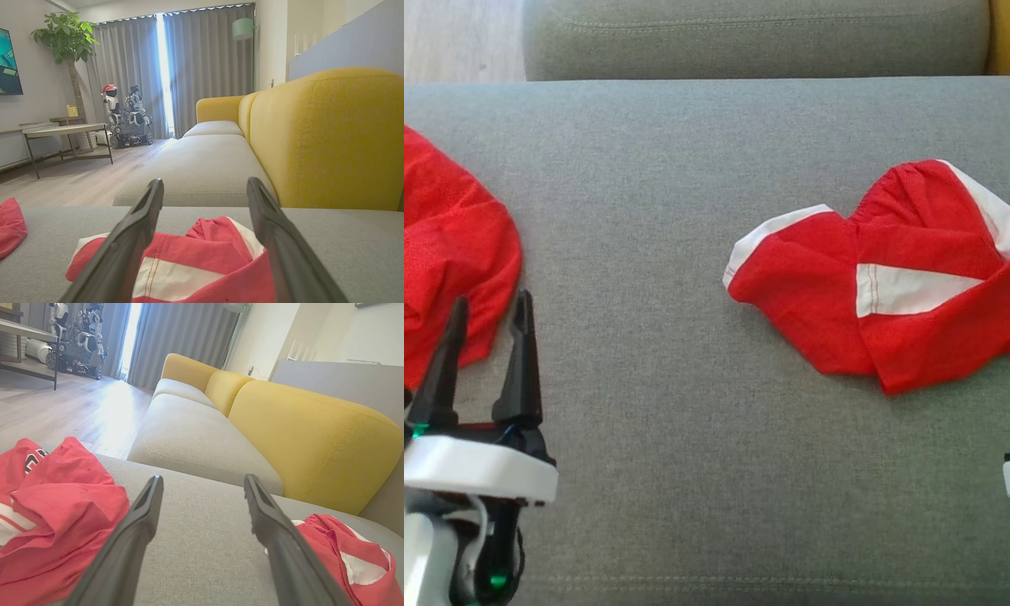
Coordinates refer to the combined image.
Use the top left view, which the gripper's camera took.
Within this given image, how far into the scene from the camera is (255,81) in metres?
3.498

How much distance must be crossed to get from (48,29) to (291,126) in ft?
12.169

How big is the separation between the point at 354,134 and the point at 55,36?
3818 mm

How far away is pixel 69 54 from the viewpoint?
316.1 centimetres

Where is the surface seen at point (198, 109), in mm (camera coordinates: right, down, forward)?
(-53, -607, 3089)

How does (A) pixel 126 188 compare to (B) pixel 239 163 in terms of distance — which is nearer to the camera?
(A) pixel 126 188

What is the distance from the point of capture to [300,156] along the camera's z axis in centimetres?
56.0

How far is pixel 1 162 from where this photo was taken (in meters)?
1.983

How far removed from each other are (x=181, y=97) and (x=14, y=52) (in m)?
2.344

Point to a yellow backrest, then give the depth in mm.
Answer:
(332,134), 523 mm

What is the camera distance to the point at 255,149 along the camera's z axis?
48.73 inches

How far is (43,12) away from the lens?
302.7 centimetres

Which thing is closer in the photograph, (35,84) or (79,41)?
(35,84)

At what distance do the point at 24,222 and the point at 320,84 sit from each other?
0.756 metres

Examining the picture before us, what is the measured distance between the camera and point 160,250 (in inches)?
9.29

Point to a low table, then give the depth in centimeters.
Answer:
(63, 131), 199.6 centimeters

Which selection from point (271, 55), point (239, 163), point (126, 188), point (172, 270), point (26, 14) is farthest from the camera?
point (26, 14)

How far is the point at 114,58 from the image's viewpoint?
387.0cm

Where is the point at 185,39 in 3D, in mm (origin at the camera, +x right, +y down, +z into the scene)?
(-283, -1893, 3662)
